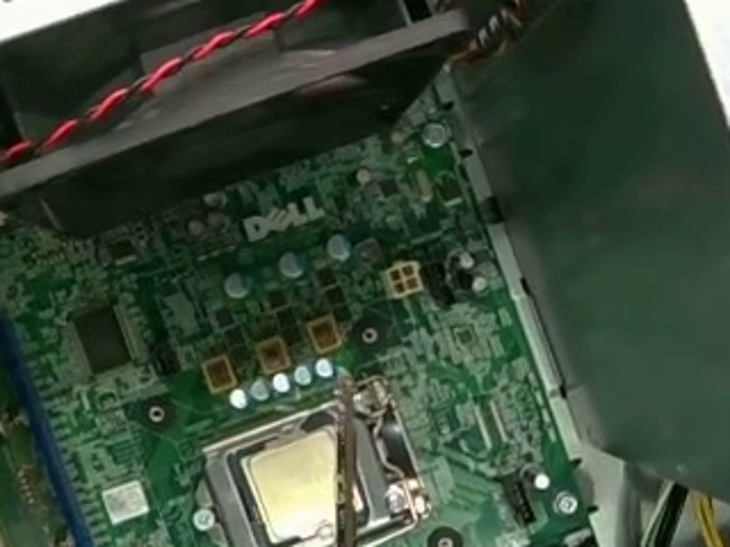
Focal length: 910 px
Is the spot at 612,254 nearer to the camera than the spot at 430,320, or the other way round?
Answer: The spot at 612,254
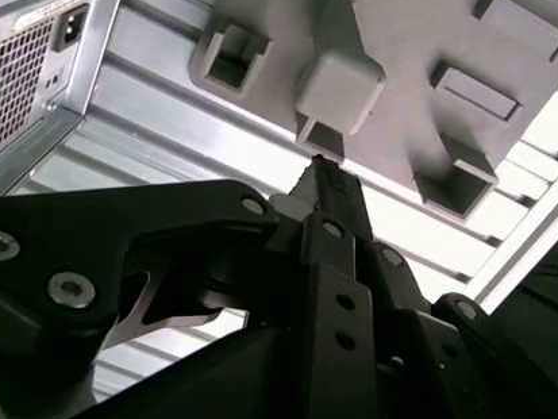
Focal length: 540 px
Is the spot at 489,139 nearer to the camera than the spot at 356,307, or the other way round?
Answer: The spot at 356,307
